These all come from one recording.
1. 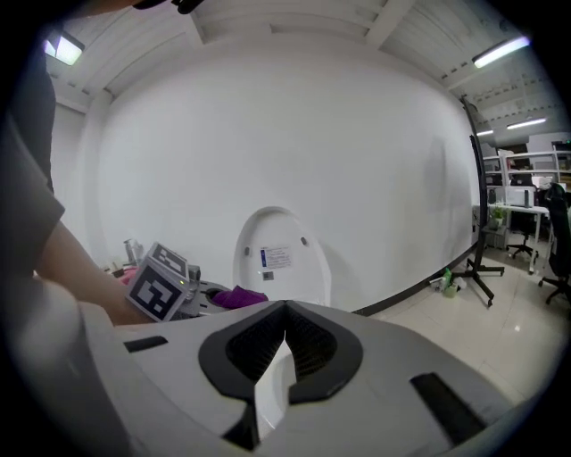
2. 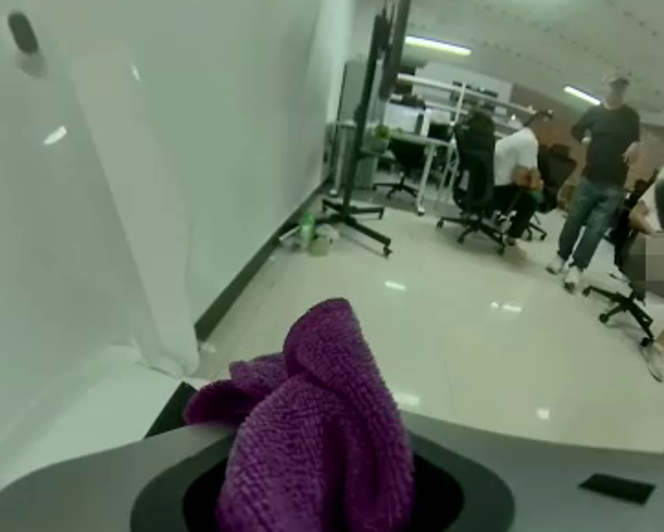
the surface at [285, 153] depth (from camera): 144.1 cm
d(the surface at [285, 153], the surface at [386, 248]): 88.8 cm
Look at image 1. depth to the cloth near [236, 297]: 20.4 cm
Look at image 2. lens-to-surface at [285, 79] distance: 117.1 cm
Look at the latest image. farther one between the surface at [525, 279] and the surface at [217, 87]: The surface at [525, 279]
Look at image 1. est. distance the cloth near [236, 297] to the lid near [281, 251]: 43.5 cm
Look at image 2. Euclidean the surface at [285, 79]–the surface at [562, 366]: 194.5 cm
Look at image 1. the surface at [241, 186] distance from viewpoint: 70.0 cm
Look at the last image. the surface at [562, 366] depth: 110.8 cm
